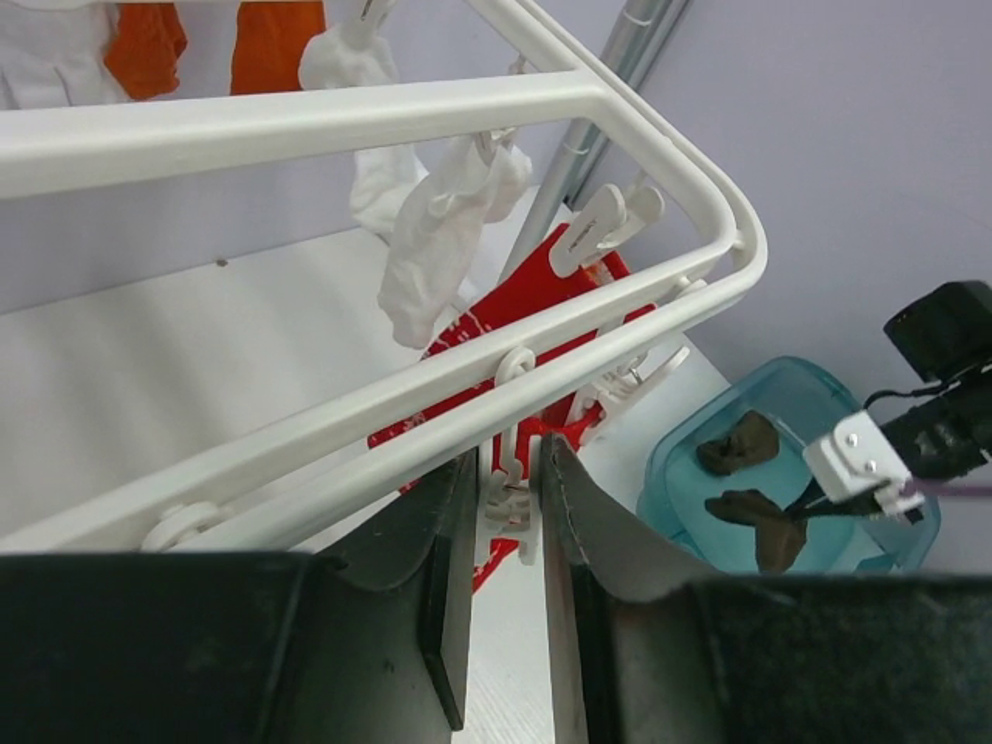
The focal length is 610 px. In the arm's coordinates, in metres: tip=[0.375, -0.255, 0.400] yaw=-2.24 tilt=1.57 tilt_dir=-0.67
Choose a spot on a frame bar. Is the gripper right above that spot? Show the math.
Frame bar: at (467, 365)
Going straight down, the gripper lands at: (507, 450)
Gap right in the image: about -0.018 m
Gap up in the image: about 0.004 m
Image right, in the arm's axes = (cos(yaw), sin(yaw)) = (cos(-2.24), sin(-2.24)) = (-0.620, -0.784)
Image up, in the arm's axes = (-sin(yaw), cos(yaw)) = (0.784, -0.620)
Move = gap right * image right + gap up * image up = -0.018 * (-0.620, -0.784) + 0.004 * (0.784, -0.620) = (0.014, 0.012) m
New position = tip + move = (0.375, -0.255) + (0.014, 0.012) = (0.389, -0.243) m
Distance to move = sqrt(0.014^2 + 0.012^2) = 0.018 m
Lined up (within 0.02 m)? 0.018 < 0.02, so yes
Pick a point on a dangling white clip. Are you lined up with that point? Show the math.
Dangling white clip: at (512, 509)
Going straight down, the gripper lands at: (507, 450)
Gap right in the image: about 0.003 m
Gap up in the image: about -0.013 m
Image right, in the arm's axes = (cos(yaw), sin(yaw)) = (cos(-2.24), sin(-2.24)) = (-0.620, -0.784)
Image up, in the arm's axes = (-sin(yaw), cos(yaw)) = (0.784, -0.620)
Move = gap right * image right + gap up * image up = 0.003 * (-0.620, -0.784) + (-0.013) * (0.784, -0.620) = (-0.012, 0.006) m
New position = tip + move = (0.375, -0.255) + (-0.012, 0.006) = (0.363, -0.249) m
Distance to move = sqrt((-0.012)^2 + 0.006^2) = 0.013 m
Lined up (within 0.02 m)? 0.013 < 0.02, so yes
